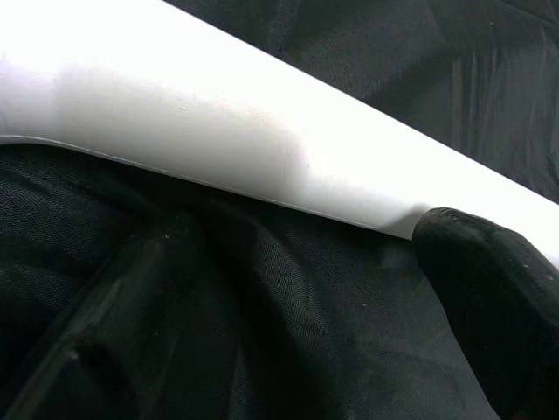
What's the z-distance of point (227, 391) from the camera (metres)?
Its depth is about 0.097 metres.
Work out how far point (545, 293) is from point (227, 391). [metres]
About 0.079 metres apart.
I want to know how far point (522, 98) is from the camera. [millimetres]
I'd estimate 215 millimetres.
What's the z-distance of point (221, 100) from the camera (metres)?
Estimated at 0.072 metres.
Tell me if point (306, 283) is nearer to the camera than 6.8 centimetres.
No
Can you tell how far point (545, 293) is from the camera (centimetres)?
Around 5.7 centimetres.
